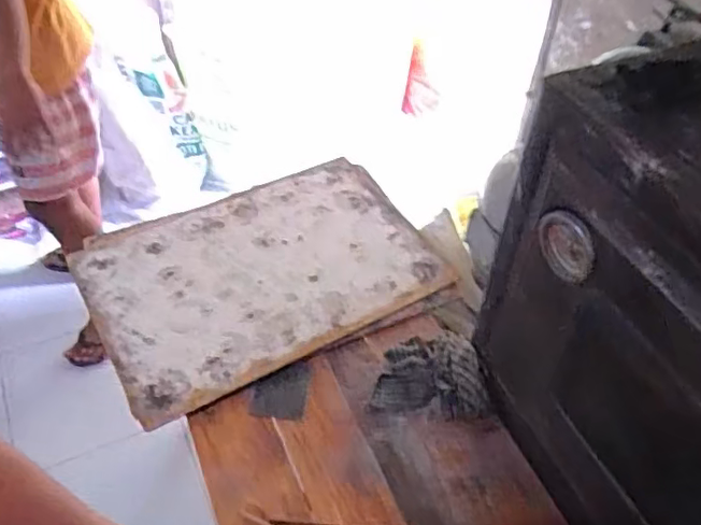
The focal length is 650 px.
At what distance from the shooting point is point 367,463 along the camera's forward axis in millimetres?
949

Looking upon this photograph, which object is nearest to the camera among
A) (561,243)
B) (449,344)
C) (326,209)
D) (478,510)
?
(561,243)

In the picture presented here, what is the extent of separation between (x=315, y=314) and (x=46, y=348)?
3.471 feet

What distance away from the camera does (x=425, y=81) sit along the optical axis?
2.223 m

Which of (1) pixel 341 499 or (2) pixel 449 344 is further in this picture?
(2) pixel 449 344

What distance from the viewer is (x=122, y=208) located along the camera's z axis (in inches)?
79.91

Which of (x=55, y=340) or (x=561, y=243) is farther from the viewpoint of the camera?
(x=55, y=340)

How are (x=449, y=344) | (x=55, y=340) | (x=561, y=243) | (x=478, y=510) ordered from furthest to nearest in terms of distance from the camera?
(x=55, y=340) > (x=449, y=344) > (x=478, y=510) > (x=561, y=243)

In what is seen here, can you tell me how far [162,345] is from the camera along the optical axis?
1056 millimetres

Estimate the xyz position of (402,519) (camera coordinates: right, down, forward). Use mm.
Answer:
(72, 355, 895)

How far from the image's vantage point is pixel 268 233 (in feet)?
3.979

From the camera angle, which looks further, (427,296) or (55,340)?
(55,340)

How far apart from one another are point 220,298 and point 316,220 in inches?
9.67

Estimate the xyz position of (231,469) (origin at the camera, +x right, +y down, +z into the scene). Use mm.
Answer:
(-171, 298, 932)

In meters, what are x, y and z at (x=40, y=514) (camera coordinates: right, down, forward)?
(-0.209, 0.170, 0.436)

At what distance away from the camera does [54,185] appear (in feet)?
4.692

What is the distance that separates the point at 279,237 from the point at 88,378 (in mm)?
874

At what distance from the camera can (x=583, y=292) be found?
73.2 centimetres

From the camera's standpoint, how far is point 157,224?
48.83 inches

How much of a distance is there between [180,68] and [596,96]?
1474 mm

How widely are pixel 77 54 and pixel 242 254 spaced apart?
1.860 ft

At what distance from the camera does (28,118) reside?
3.977 ft

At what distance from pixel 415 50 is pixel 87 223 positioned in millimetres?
1262
